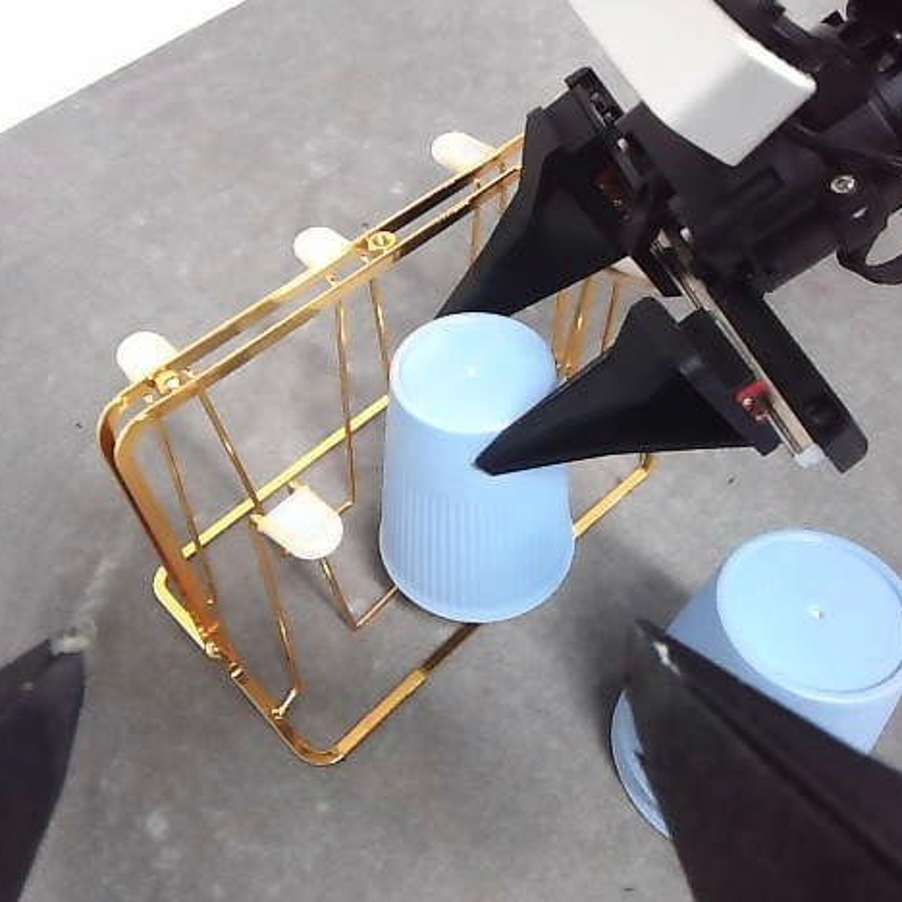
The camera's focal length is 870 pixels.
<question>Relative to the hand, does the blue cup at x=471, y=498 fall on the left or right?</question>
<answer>right</answer>
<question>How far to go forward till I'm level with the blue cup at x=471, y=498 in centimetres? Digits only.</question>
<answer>16.8</answer>
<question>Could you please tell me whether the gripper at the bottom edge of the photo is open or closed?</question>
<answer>The gripper at the bottom edge is open, with its two jaws spread well apart.</answer>
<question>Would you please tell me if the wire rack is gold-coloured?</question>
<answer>Yes, it is gold-coloured.</answer>
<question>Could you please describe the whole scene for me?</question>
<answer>A gold wire rack with pale, rounded tips on its prongs stands on a mottled grey surface. A black robotic gripper reaches in from the upper right around an upside-down light blue cup at the rack, and more light blue drinkware sits at the lower right. The dark jaws of another gripper show at the bottom edge of the photo.</answer>
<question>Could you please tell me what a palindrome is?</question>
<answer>A palindrome is a word or phrase that reads the same forwards and backwards, such as "level".</answer>
